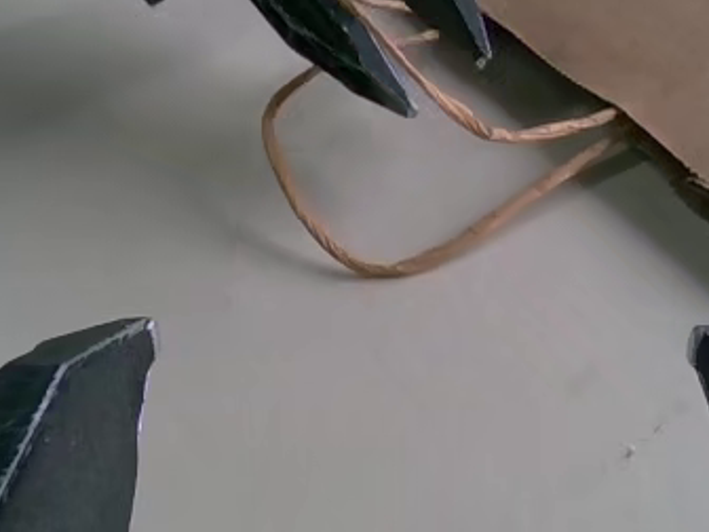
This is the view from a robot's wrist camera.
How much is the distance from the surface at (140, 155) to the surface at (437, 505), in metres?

They're about 0.147 m apart.

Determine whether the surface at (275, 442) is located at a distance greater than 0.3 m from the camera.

no

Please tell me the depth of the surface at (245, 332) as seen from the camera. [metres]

Roughly 0.216 m.

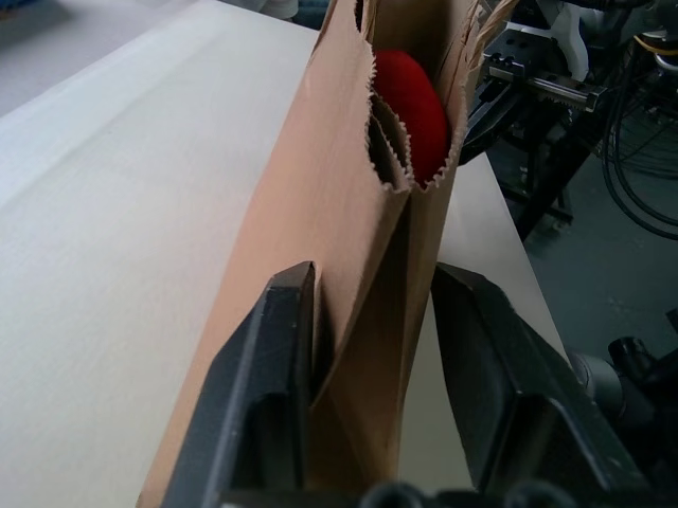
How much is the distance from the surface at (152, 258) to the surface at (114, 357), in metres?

They're about 0.063 m apart.

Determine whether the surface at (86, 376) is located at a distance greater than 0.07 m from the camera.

yes

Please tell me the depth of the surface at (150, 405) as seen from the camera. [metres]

Roughly 0.171 m.

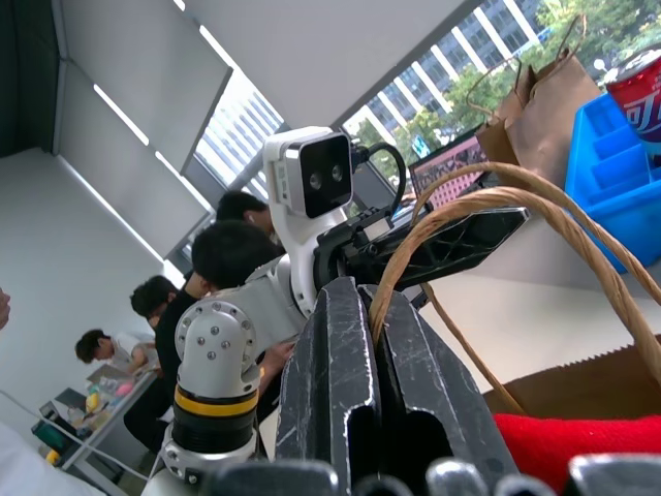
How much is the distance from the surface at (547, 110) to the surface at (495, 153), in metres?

They're about 0.093 m apart.

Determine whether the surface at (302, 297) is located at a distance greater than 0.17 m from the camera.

yes

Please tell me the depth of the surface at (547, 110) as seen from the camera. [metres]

Roughly 0.584 m.

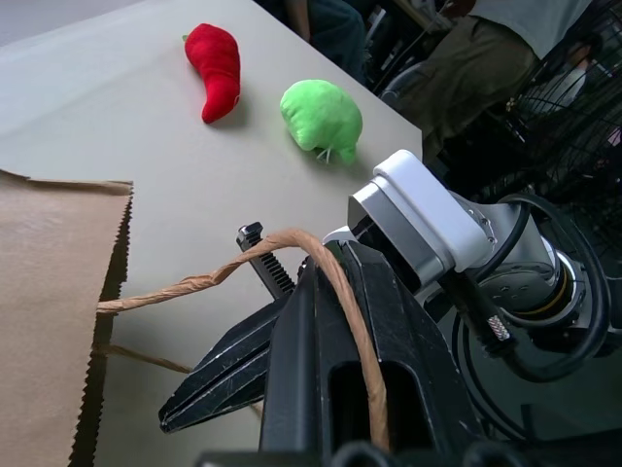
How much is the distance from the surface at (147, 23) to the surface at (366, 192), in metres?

They're about 0.360 m apart.

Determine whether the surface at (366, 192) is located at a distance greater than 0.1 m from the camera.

yes

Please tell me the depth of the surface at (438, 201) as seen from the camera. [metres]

Roughly 0.130 m.

